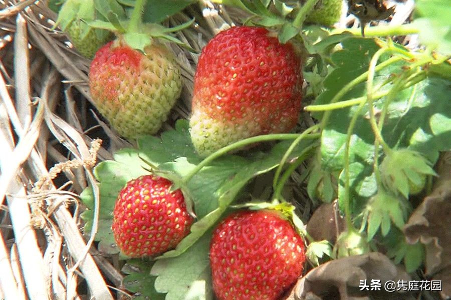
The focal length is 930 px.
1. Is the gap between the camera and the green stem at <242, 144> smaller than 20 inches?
yes
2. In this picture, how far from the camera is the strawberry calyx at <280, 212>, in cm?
29.3
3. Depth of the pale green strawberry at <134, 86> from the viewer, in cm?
31.7
